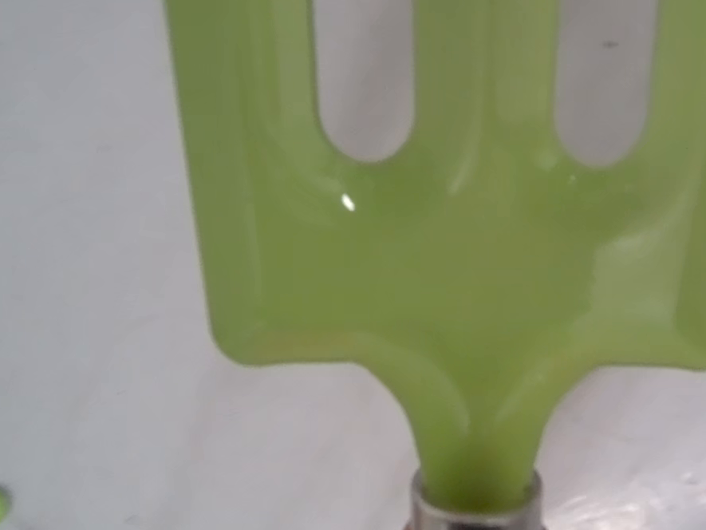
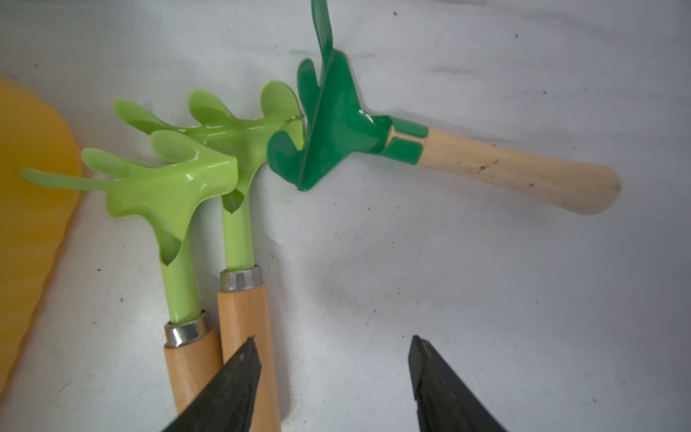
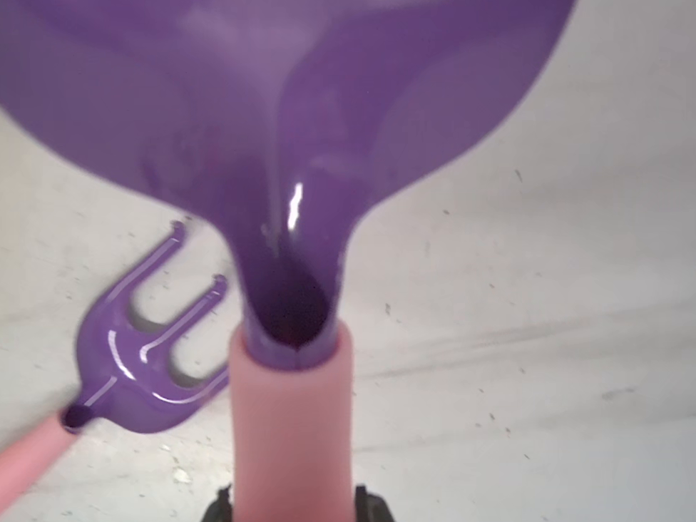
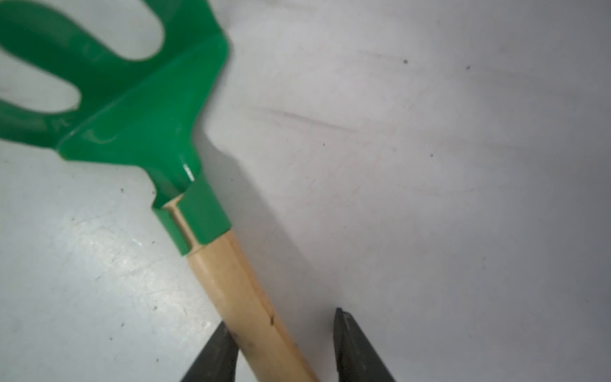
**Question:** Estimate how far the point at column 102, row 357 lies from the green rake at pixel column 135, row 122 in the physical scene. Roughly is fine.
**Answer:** My estimate is 0.09 meters.

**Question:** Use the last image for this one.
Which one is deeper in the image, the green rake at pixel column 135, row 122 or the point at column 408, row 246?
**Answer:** The point at column 408, row 246 lies farther out.

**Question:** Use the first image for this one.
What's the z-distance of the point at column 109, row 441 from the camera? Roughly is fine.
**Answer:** 0.18 meters.

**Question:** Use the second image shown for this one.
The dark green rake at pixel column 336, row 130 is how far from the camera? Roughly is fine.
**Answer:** 0.12 meters or so.

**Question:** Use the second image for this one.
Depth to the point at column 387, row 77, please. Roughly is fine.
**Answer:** Approximately 0.13 meters.

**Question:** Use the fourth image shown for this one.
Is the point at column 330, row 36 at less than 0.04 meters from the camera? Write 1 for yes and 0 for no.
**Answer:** 0

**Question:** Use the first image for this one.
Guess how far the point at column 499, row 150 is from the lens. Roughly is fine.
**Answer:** Maybe 0.06 meters.

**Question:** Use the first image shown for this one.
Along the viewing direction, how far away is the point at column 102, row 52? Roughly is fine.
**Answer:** About 0.15 meters.

